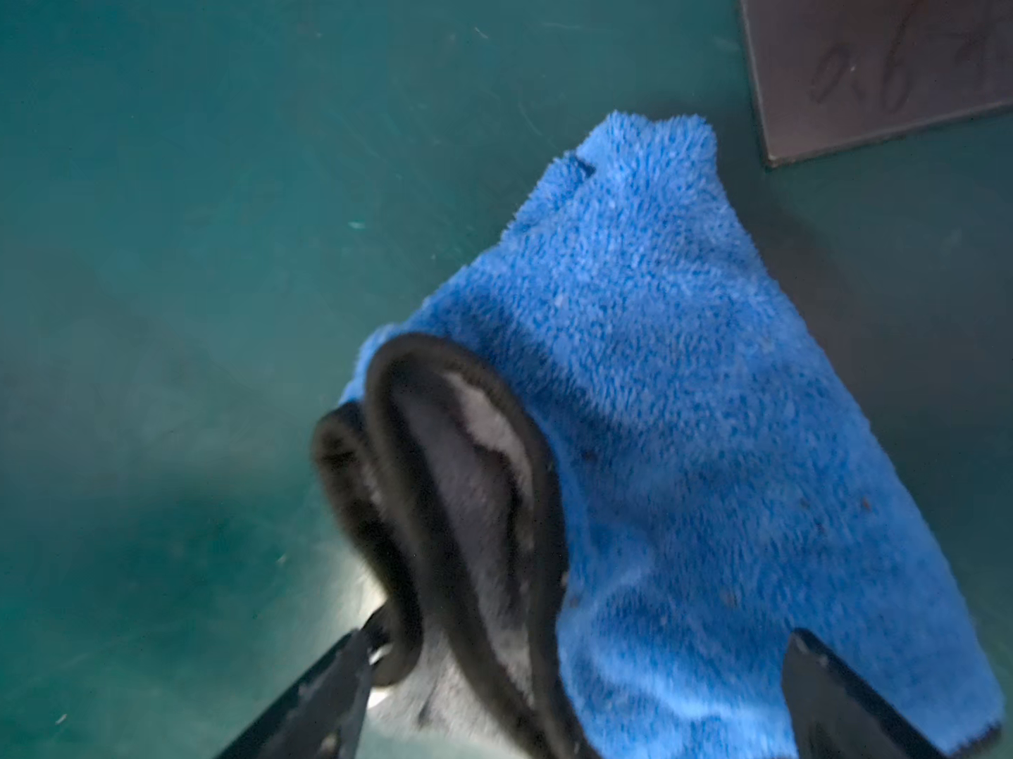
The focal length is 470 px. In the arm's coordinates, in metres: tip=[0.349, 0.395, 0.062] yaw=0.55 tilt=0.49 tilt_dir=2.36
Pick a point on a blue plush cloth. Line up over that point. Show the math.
Blue plush cloth: pixel (744, 520)
Spot straight below the gripper: (567, 682)
Gap right in the picture ≈ 0.036 m
Gap up in the picture ≈ 0.031 m
Picture right, in the arm's axes = (cos(yaw), sin(yaw)) = (cos(0.55), sin(0.55)) = (0.853, 0.523)
Picture up, in the arm's axes = (-sin(yaw), cos(yaw)) = (-0.523, 0.853)
Move = gap right × picture right + gap up × picture up = 0.036 × (0.853, 0.523) + 0.031 × (-0.523, 0.853) = (0.014, 0.045) m
Goal = tip + move = (0.349, 0.395) + (0.014, 0.045) = (0.363, 0.440) m
Distance to move = √(0.014² + 0.045²) = 0.047 m
Lined up before the move (within 0.02 m)? 0.047 ≥ 0.02, so no
